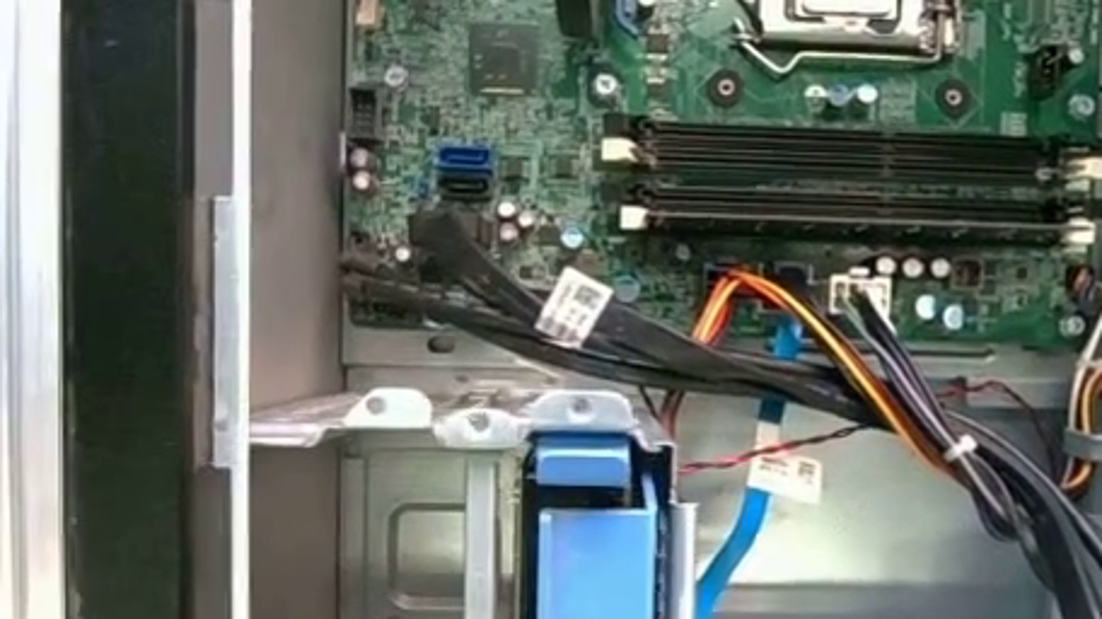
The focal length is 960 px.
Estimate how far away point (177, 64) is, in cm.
14.7
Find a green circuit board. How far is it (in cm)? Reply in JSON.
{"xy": [460, 54], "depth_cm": 30.1}
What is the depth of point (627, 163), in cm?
29.3
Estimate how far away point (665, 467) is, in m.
0.184
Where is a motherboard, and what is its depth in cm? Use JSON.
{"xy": [675, 39], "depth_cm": 30.5}
